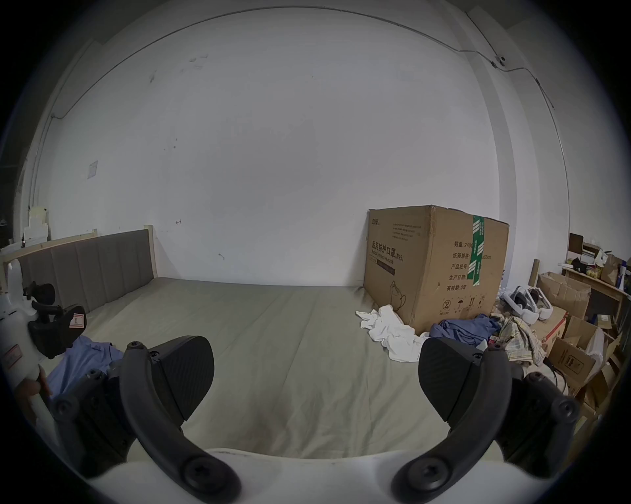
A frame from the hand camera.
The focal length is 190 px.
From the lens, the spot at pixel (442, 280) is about 0.562m away.
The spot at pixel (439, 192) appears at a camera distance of 1.127m.
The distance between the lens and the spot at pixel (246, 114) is 0.942m.
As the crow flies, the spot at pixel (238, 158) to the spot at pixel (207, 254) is 0.647m.
